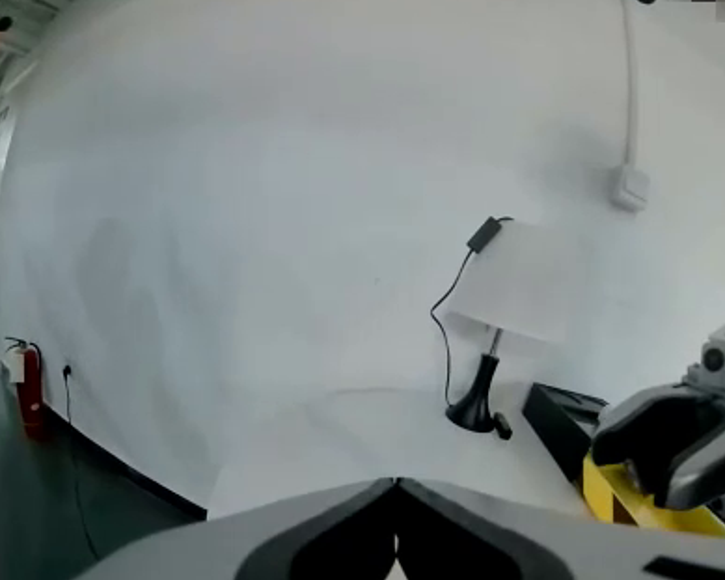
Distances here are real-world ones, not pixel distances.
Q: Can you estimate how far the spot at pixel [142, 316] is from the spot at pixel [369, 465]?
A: 859 millimetres.
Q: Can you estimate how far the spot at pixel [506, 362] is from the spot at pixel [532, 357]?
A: 65 millimetres.
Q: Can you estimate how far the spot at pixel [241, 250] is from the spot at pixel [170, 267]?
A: 254 millimetres.
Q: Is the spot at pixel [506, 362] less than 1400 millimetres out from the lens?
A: Yes.
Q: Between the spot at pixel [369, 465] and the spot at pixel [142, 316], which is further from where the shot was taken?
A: The spot at pixel [142, 316].
